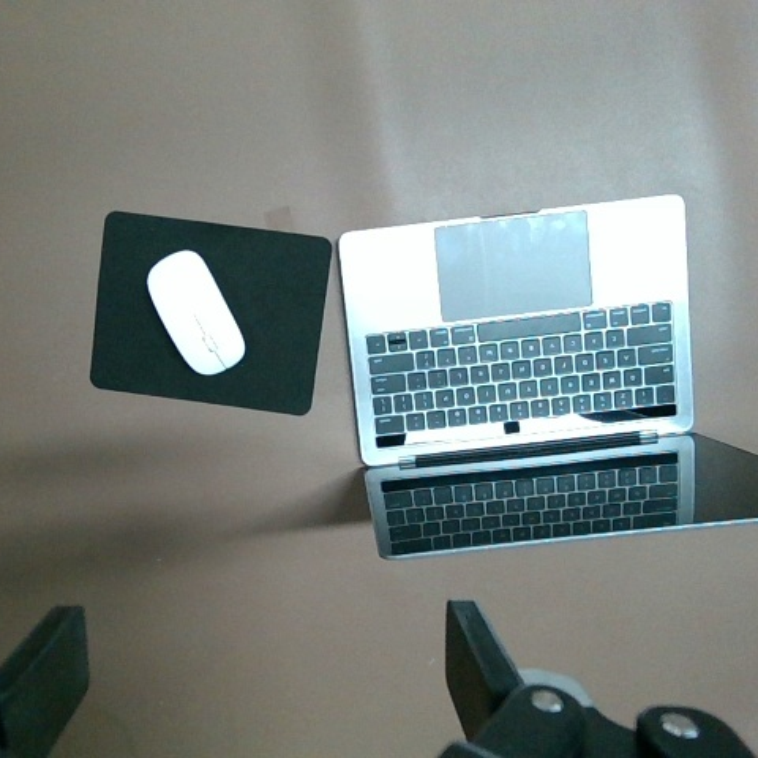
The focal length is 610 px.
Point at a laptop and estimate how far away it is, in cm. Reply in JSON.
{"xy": [518, 338], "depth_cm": 54.6}
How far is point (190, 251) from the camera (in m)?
0.548
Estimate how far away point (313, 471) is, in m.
0.569
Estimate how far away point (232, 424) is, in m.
0.566
